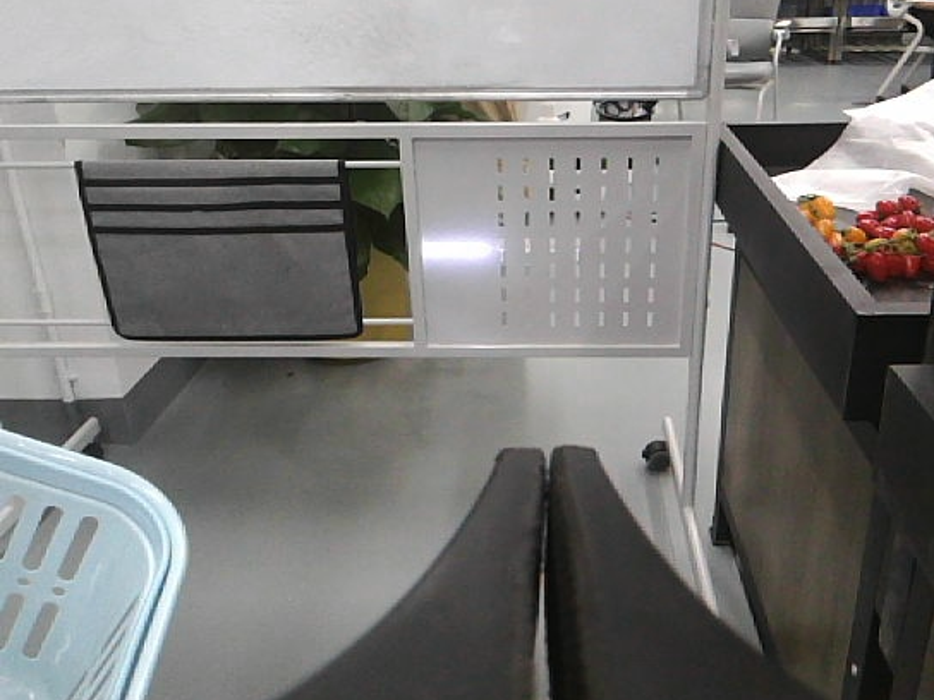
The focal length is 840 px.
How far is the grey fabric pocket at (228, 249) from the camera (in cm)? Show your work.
True size ~ 40.8 cm
Edges: (95, 251), (355, 249)
Size in the image = sqrt((355 - 95)**2 + (251 - 249)**2) = 260 px
Distance = focal length * true size / size in the image = 840 * 40.8 / 260 = 131.8 cm
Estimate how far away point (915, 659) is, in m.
0.69
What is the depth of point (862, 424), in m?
0.83
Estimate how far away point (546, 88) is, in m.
1.25
